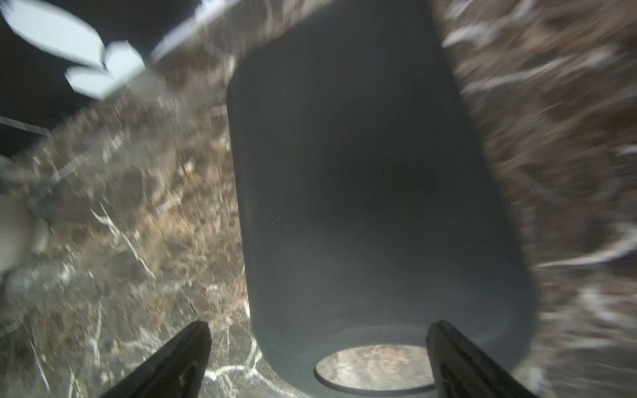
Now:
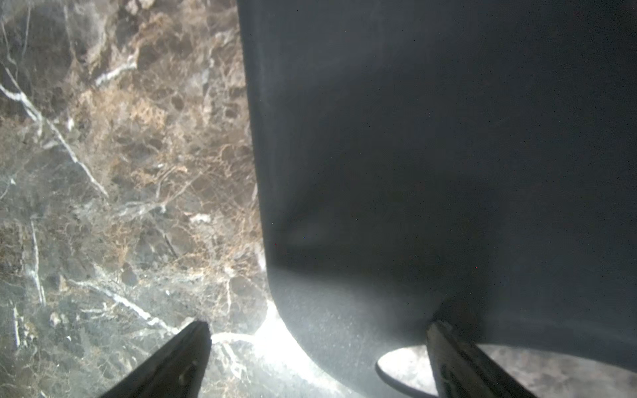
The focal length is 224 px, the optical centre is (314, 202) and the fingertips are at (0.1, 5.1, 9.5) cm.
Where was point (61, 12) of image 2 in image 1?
[140, 173]
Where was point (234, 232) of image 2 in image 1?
[232, 294]
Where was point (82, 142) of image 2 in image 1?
[143, 246]
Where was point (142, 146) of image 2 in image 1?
[180, 246]
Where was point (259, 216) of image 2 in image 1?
[245, 282]
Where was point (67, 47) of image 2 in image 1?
[141, 191]
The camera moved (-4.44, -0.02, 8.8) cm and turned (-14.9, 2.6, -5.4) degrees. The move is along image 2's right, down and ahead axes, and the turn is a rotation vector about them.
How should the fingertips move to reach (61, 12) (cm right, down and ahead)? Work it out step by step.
Same point in image 1: (140, 173)
Lens distortion: small, but non-square pixels can throw off triangulation
Depth by eye ≈ 13.7 cm
Right of the camera ≈ -15.5 cm
Down from the camera ≈ -10.9 cm
Offset = (right, down, depth) − fingertips = (-15.5, -10.9, 13.7) − (0.1, 5.1, 9.5) = (-15.6, -16.0, 4.2) cm
Between the fingers? no
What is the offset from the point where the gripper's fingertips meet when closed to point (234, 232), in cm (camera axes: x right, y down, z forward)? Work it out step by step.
Same point in image 1: (232, 294)
Lens distortion: small, but non-square pixels can throw off triangulation
Depth by eye ≈ 12.4 cm
Right of the camera = (x − centre x) × depth / focal length = (234 − 314) × 12.4 / 224 = -4.4 cm
Down from the camera = (y − centre y) × depth / focal length = (232 − 202) × 12.4 / 224 = 1.7 cm
Offset = (right, down, depth) − fingertips = (-4.4, 1.7, 12.4) − (0.1, 5.1, 9.5) = (-4.5, -3.4, 2.9) cm
Between the fingers? no
